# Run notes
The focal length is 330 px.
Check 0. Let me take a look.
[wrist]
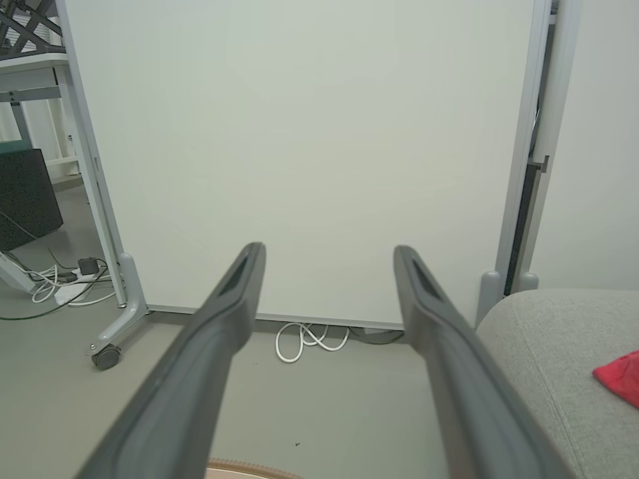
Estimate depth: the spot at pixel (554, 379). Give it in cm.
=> 31.6
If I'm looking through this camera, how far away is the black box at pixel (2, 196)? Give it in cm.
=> 164.1
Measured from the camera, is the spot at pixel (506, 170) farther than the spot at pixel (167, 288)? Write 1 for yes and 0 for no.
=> 0
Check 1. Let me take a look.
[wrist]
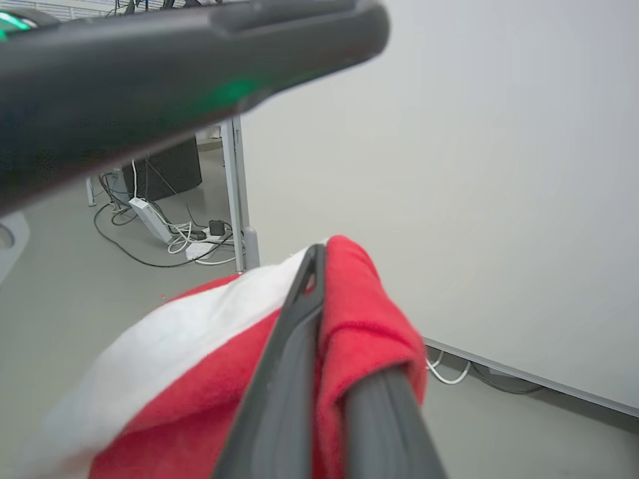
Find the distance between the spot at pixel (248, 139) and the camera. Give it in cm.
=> 82.2
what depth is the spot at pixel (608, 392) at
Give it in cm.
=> 57.7
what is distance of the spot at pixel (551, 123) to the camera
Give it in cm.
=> 48.2
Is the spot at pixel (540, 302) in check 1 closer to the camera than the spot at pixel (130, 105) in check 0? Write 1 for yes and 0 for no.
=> 1
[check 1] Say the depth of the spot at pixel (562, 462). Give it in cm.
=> 55.9
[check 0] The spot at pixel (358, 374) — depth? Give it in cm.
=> 78.9
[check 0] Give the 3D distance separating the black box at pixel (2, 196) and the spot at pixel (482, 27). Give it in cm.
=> 219.1
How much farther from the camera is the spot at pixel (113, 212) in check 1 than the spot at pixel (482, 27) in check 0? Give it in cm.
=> 113.6
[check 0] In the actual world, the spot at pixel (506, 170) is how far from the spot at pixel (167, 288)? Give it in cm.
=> 91.3
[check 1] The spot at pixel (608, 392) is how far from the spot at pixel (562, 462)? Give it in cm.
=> 15.7
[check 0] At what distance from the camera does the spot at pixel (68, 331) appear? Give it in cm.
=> 101.0
